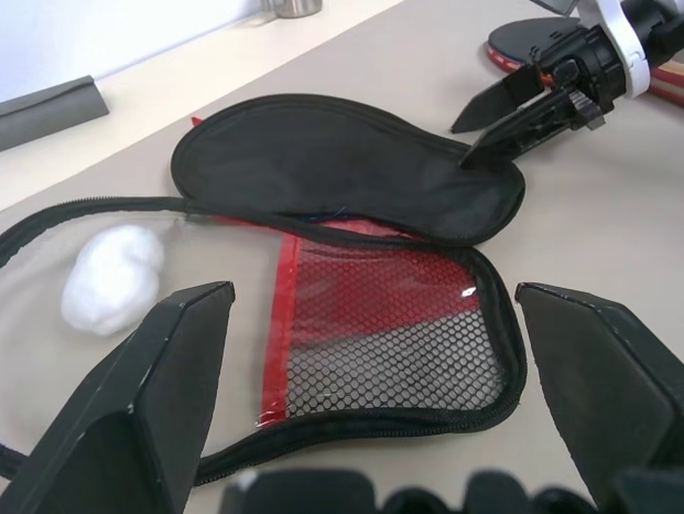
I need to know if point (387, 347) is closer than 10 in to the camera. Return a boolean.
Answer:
True
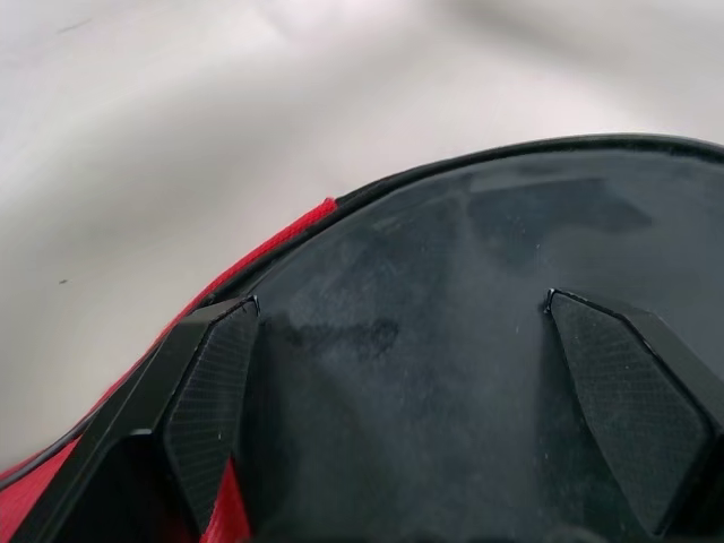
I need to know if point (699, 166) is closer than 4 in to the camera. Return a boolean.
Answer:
False
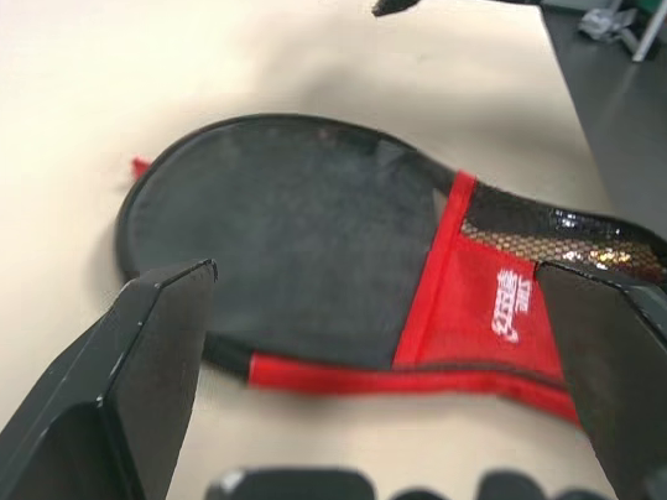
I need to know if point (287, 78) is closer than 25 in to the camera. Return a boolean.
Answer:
True
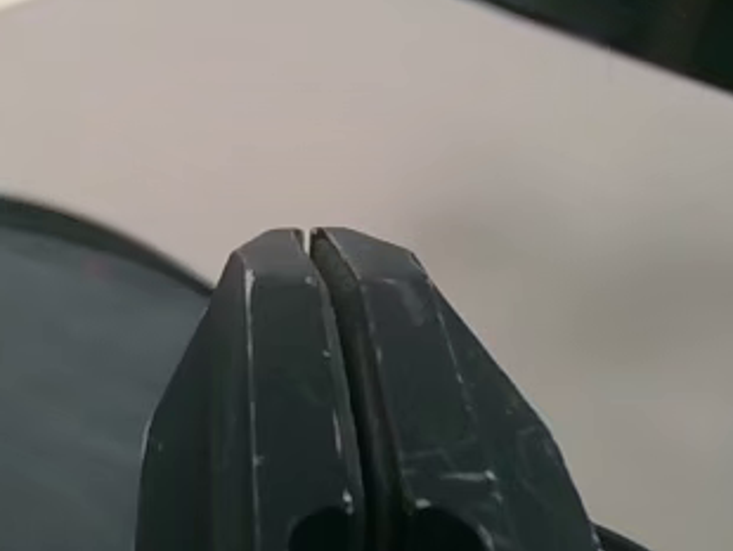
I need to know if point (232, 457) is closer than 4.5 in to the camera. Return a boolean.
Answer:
True
